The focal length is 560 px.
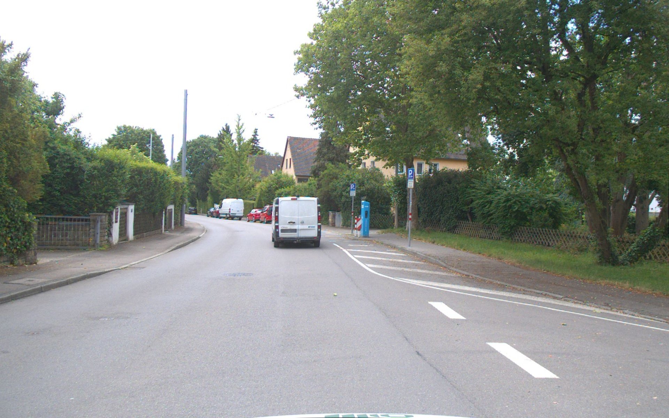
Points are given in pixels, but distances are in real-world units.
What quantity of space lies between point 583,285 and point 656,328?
3.63 metres

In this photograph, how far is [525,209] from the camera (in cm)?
2565

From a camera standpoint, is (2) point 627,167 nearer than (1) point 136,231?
Yes

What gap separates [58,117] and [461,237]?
671 inches

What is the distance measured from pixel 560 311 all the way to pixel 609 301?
1.82 metres

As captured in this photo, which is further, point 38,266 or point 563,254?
point 563,254

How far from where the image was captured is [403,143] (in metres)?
28.7

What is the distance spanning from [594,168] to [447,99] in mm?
3948

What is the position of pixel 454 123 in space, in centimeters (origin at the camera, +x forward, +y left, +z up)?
(1691, -345, 235)

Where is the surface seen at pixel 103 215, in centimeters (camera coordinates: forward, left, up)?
(1855, 779, -32)

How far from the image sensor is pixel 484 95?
48.3ft

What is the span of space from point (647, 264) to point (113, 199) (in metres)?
17.8

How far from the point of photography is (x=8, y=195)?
11750 millimetres

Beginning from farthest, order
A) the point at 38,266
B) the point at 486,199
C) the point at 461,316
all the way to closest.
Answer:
the point at 486,199, the point at 38,266, the point at 461,316

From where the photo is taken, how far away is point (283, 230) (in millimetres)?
21412

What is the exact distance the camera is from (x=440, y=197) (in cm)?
3108

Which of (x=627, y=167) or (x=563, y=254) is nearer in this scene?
(x=627, y=167)

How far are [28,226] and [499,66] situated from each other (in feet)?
37.5

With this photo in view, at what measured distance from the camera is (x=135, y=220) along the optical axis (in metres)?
22.4

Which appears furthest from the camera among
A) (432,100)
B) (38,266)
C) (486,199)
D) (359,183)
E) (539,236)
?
(359,183)

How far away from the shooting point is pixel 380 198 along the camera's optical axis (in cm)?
4266

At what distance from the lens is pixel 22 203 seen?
41.3ft

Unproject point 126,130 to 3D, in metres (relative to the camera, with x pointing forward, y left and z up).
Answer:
(76.52, 29.00, 9.70)
